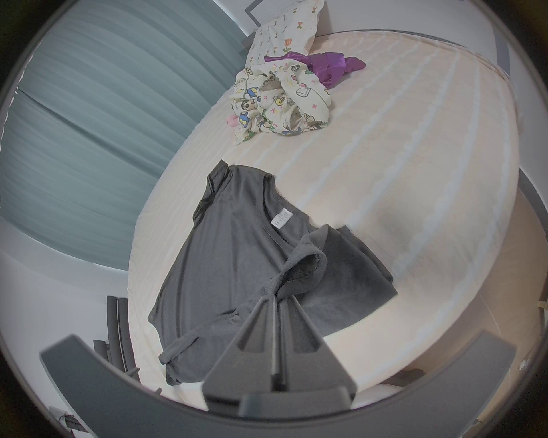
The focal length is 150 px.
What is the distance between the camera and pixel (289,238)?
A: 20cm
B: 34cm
A
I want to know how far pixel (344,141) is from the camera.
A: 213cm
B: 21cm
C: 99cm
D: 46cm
B
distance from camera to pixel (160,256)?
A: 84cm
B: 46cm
B
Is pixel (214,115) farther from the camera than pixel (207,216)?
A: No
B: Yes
B
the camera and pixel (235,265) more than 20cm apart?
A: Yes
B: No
A
